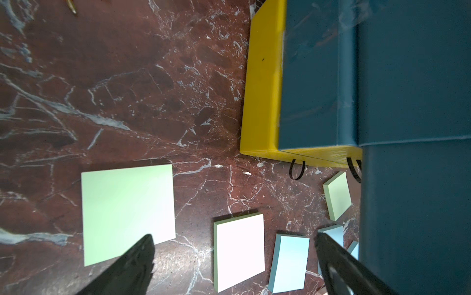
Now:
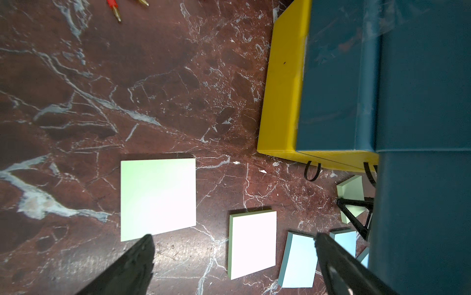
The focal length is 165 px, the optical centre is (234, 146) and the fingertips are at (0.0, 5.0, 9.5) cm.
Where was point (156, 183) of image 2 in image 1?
[126, 194]
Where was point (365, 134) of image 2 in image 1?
[347, 128]
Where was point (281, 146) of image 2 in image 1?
[264, 145]
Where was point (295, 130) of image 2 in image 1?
[277, 128]
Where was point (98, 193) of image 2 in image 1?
[54, 212]
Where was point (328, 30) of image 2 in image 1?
[303, 24]
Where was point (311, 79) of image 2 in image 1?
[290, 75]
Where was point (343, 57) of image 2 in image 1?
[320, 49]
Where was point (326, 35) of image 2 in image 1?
[302, 28]
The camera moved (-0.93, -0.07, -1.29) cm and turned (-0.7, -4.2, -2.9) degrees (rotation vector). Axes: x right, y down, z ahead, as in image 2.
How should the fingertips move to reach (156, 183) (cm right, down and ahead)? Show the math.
Match in image 1: (126, 194)
Lens distortion: small
Without the rotation = (126, 194) rotated by (0.7, 4.2, 2.9) degrees = (141, 185)
Shift in x = 141 - 156 = -15 px
Pixels from centre = 141 - 234 = -93 px
Depth = (focal length × move right - pixels from centre × move ahead) / shift = (165 × (-0.93) - (-93) × (-1.29)) / (-15) = (-153.45 - 119.97) / (-15) = -273.42 / (-15) = 18.2 cm
Right of the camera ≈ -8.7 cm
Down from the camera ≈ 3.8 cm
Offset = (right, down, depth) - fingertips = (-8.7, 3.8, 18.2) - (0.0, 5.0, 9.5) = (-8.7, -1.2, 8.7) cm
Would the fingertips close on that exact spot? no
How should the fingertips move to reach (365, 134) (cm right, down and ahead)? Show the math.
Match in image 1: (347, 128)
Lens distortion: small
Without the rotation = (347, 128) rotated by (0.7, 4.2, 2.9) degrees = (367, 131)
Shift in y = 131 - 134 = -3 px, too small to triangulate
Estimated depth ≈ 12.4 cm
Right of the camera = (x - centre x) × depth / focal length = (365 - 234) × 12.4 / 165 = 9.8 cm
Down from the camera = (y - centre y) × depth / focal length = (134 - 146) × 12.4 / 165 = -0.9 cm
Offset = (right, down, depth) - fingertips = (9.8, -0.9, 12.4) - (0.0, 5.0, 9.5) = (9.8, -5.9, 2.9) cm
Would the fingertips close on that exact spot? no
